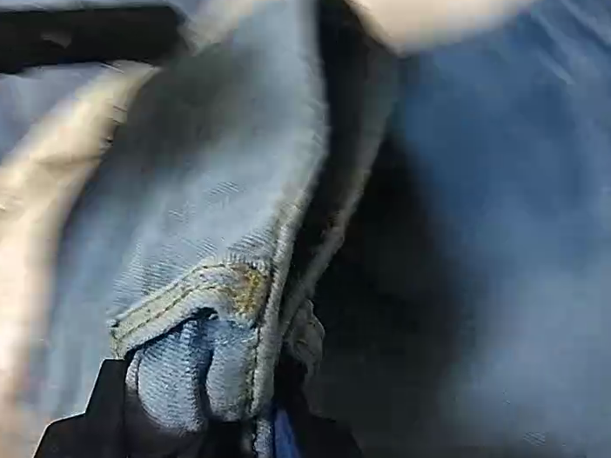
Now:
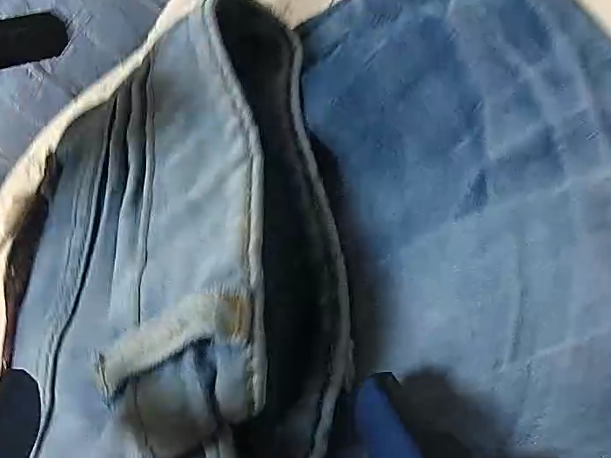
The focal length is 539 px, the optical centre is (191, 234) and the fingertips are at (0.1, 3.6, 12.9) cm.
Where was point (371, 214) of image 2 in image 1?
[460, 250]
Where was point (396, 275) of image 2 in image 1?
[477, 314]
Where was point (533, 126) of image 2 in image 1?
out of view
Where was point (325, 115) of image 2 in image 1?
[425, 145]
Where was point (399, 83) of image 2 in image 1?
[509, 137]
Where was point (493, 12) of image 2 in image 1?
out of view
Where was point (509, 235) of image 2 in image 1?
[596, 299]
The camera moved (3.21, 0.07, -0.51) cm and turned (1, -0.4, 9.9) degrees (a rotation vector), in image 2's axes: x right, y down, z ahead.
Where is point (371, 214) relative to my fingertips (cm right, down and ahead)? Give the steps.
In image 1: (460, 250)
Lens distortion: too large to triangulate
Depth by eye ≈ 14.7 cm
Right of the camera ≈ 5.1 cm
Down from the camera ≈ -0.6 cm
From the fingertips = (right, down, depth) - fingertips = (5.1, -0.6, 14.7) - (0.1, 3.6, 12.9) = (5.0, -4.2, 1.8) cm
Would closing now pinch that exact spot? no
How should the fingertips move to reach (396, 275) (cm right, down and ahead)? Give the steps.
In image 1: (477, 314)
Lens distortion: too large to triangulate
Depth by eye ≈ 13.4 cm
Right of the camera ≈ 5.4 cm
Down from the camera ≈ 1.1 cm
From the fingertips = (right, down, depth) - fingertips = (5.4, 1.1, 13.4) - (0.1, 3.6, 12.9) = (5.3, -2.5, 0.5) cm
Would closing now pinch that exact spot? no
